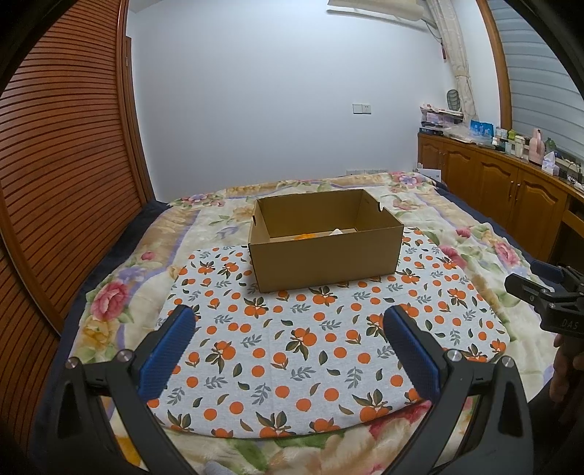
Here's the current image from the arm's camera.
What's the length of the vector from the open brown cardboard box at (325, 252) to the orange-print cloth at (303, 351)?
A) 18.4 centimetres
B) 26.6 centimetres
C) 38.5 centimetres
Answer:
A)
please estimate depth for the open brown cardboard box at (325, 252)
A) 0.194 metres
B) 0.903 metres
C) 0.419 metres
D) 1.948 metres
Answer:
C)
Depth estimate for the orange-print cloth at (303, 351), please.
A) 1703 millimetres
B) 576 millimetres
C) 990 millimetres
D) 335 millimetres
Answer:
D)
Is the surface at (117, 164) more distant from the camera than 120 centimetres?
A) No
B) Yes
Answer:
A)
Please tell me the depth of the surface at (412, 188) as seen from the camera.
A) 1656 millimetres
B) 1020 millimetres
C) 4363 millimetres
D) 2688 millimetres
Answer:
B)
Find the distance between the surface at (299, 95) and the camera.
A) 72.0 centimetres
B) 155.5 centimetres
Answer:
B)
